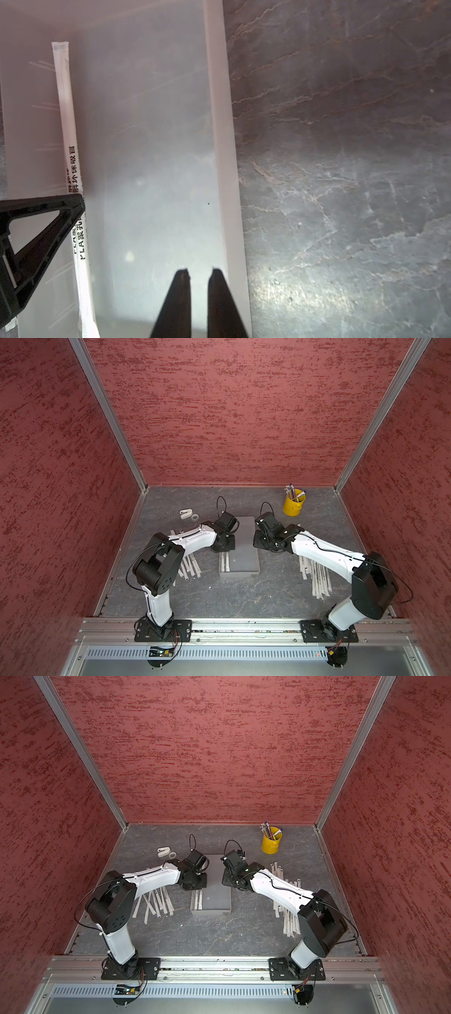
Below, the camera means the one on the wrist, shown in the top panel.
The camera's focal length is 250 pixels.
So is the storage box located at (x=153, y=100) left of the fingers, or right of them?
left

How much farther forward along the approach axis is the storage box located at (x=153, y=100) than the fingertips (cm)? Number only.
14.3

